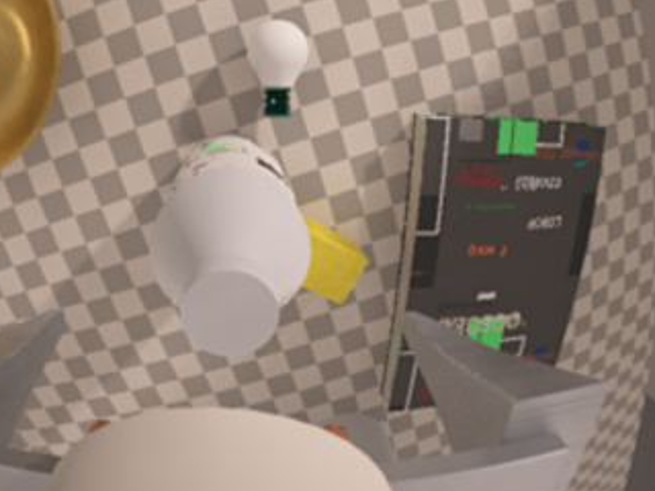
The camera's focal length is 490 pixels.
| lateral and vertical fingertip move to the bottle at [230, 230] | left by 1 mm / up by 20 mm |
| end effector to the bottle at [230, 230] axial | 31 mm |
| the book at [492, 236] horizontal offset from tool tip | right by 164 mm |
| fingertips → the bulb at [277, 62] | 157 mm |
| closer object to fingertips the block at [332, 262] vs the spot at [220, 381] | the block at [332, 262] |
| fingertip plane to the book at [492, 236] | 152 mm |
